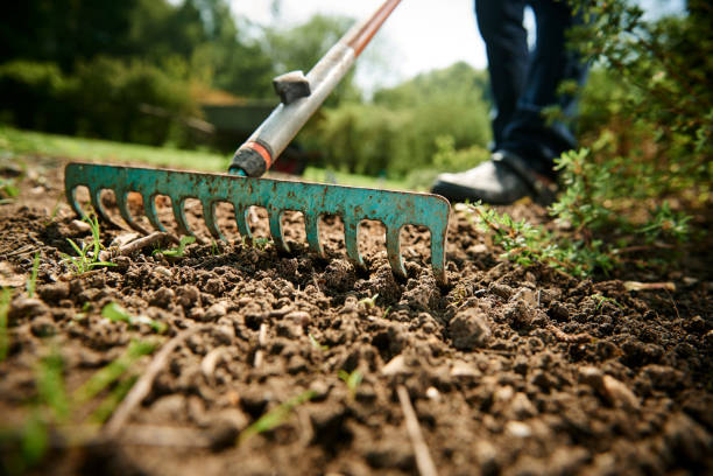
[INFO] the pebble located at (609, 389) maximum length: 5 centimeters
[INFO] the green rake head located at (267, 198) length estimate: 39 centimeters
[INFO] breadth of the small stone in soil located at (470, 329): 3 centimeters
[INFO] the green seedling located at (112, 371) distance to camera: 25 centimeters
